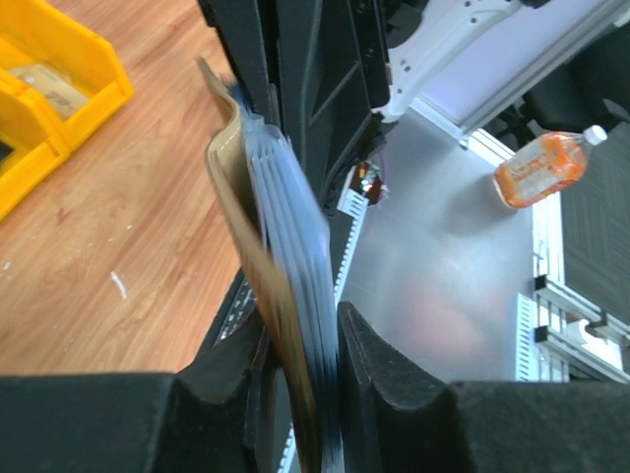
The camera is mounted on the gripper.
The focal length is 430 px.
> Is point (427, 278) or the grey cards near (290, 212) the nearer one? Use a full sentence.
When point (427, 278) and the grey cards near (290, 212) are compared by distance to the camera, the closer is the grey cards near (290, 212).
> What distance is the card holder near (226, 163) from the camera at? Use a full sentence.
Relative to the camera, the card holder near (226, 163) sits at a depth of 103 mm.
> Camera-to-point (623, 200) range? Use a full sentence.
The distance from the camera to point (623, 200) is 3157 mm.
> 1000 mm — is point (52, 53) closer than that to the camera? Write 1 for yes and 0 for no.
1
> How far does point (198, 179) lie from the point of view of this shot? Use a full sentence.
From the viewpoint of this photo, point (198, 179) is 563 mm away.
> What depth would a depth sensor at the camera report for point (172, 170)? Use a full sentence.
The camera is separated from point (172, 170) by 551 mm.
